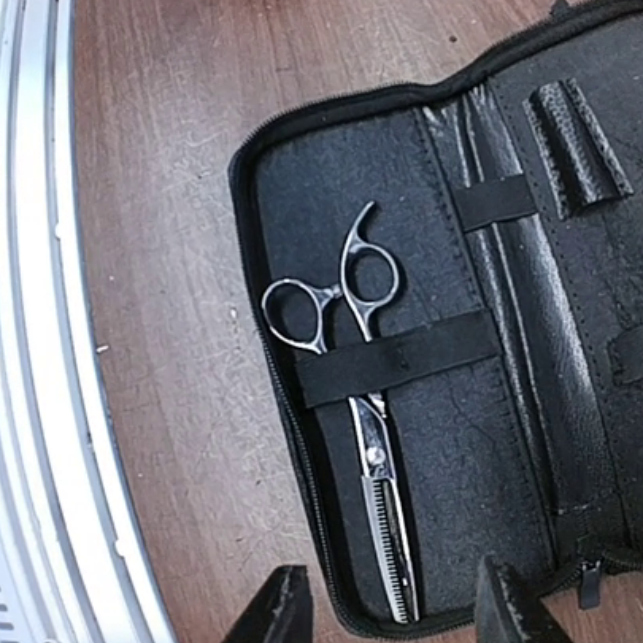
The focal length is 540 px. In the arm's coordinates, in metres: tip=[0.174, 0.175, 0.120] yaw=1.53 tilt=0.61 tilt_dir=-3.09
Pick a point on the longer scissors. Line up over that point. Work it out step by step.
Longer scissors: pixel (388, 527)
Where the gripper would land: (410, 499)
Offset right in the picture ≈ -0.009 m
Offset up in the picture ≈ -0.010 m
Picture right, in the arm's axes = (cos(yaw), sin(yaw)) = (cos(1.53), sin(1.53)) = (0.041, 0.999)
Picture up, in the arm's axes = (-sin(yaw), cos(yaw)) = (-0.999, 0.041)
Move = offset right * picture right + offset up * picture up = -0.009 * (0.041, 0.999) + (-0.010) * (-0.999, 0.041) = (0.010, -0.009) m
New position = tip + move = (0.174, 0.175) + (0.010, -0.009) = (0.184, 0.166) m
Length of the move = sqrt(0.010^2 + (-0.009)^2) = 0.013 m
Already lined up (within 0.02 m)? 0.013 < 0.02, so yes
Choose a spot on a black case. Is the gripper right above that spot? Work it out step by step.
Black case: pixel (600, 359)
Where the gripper would land: (410, 499)
Offset right in the picture ≈ 0.073 m
Offset up in the picture ≈ 0.050 m
Picture right, in the arm's axes = (cos(yaw), sin(yaw)) = (cos(1.53), sin(1.53)) = (0.041, 0.999)
Picture up, in the arm's axes = (-sin(yaw), cos(yaw)) = (-0.999, 0.041)
Move = offset right * picture right + offset up * picture up = 0.073 * (0.041, 0.999) + 0.050 * (-0.999, 0.041) = (-0.047, 0.075) m
New position = tip + move = (0.174, 0.175) + (-0.047, 0.075) = (0.127, 0.250) m
Length of the move = sqrt((-0.047)^2 + 0.075^2) = 0.089 m
Lined up (within 0.02 m)? 0.089 >= 0.02, so no
